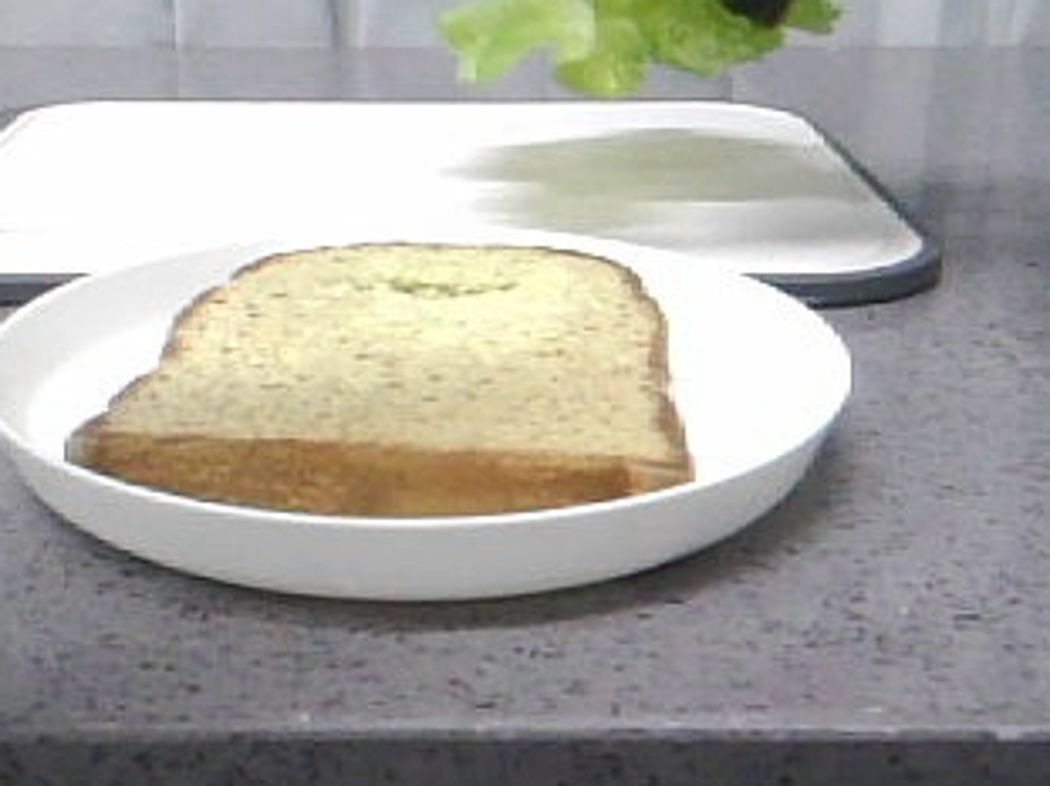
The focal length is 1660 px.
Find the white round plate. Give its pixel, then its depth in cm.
(761, 389), 37.7 cm
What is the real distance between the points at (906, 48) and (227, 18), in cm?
34.7
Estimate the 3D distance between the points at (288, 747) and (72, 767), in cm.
3.4
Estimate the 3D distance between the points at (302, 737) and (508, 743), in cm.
3.2
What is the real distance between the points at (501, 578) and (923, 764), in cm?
7.4
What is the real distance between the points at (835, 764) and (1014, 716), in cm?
2.9
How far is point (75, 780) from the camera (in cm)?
26.1
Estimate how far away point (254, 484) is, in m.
0.307
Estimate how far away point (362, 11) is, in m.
0.848
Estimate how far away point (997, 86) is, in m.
0.861
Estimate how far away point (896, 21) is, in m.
0.852
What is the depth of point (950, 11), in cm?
85.2
